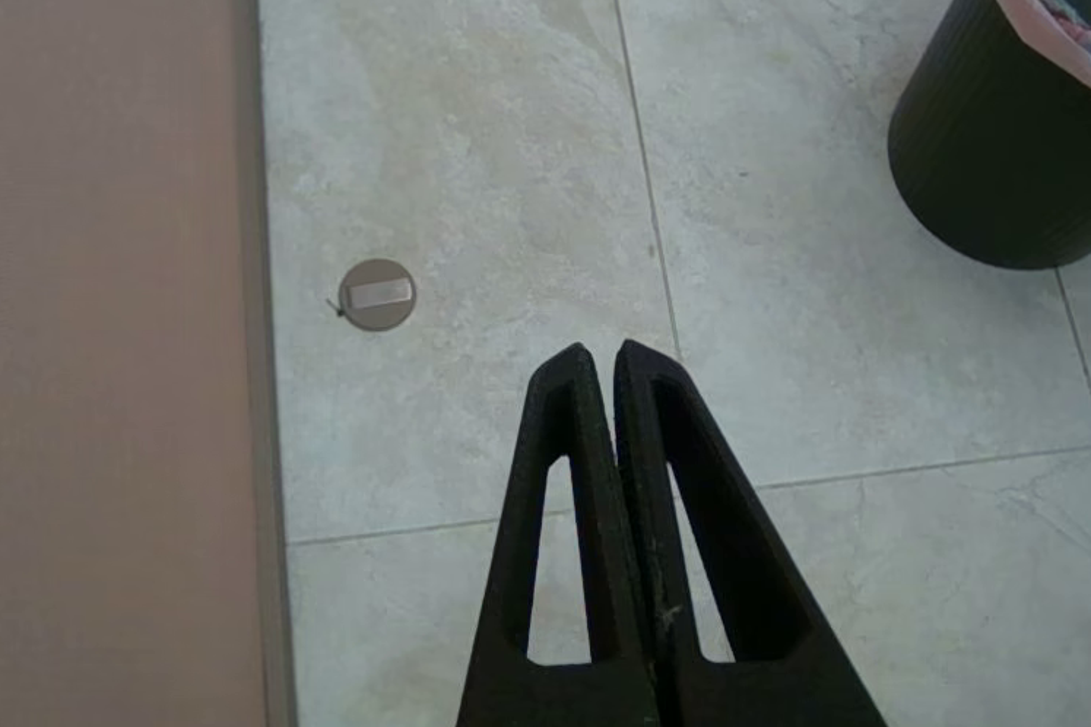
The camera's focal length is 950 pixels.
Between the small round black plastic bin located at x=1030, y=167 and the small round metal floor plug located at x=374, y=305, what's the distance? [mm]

466 mm

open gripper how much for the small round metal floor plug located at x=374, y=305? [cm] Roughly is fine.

6 cm

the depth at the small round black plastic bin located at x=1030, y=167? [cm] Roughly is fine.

61 cm

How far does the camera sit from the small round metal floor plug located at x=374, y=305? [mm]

732 mm

